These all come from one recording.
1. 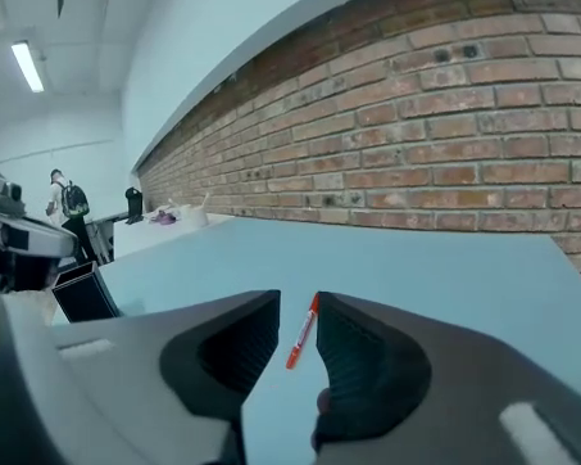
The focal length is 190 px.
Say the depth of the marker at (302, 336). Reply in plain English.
Maybe 9.7 inches.

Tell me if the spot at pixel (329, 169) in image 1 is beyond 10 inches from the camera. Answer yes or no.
yes

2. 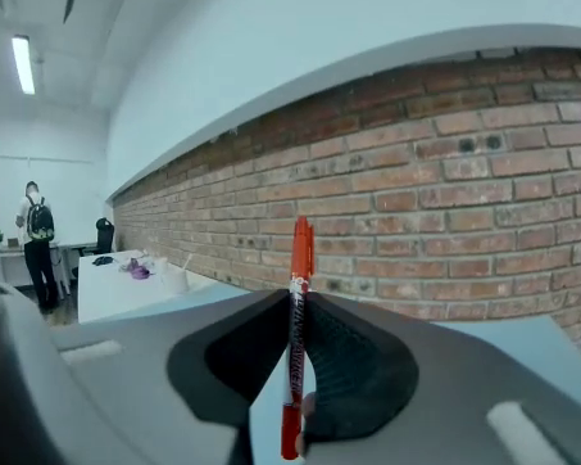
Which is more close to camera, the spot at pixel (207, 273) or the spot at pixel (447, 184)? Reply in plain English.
The spot at pixel (447, 184), by the look of it.

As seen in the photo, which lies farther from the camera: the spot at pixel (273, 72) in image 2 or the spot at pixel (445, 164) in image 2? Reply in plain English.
Farther: the spot at pixel (273, 72) in image 2

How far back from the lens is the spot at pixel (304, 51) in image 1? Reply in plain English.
That's 17.5 inches.

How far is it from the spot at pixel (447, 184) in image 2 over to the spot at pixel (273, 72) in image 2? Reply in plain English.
It comes to 20.7 inches.

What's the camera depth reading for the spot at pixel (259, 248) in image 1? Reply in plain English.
I'd say 21.8 inches.

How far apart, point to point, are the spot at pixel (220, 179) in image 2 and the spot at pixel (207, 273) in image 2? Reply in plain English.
~18.8 inches

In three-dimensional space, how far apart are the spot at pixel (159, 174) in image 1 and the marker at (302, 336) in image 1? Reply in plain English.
Somewhere around 90.9 inches.

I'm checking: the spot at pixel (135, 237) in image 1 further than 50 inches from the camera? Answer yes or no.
no

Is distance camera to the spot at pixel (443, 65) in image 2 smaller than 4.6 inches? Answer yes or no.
no

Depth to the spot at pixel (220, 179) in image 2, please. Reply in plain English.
Approximately 31.4 inches.

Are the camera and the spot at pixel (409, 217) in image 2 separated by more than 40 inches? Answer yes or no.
no

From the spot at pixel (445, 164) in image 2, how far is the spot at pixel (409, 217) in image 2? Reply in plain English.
About 6.0 inches, straight-line.

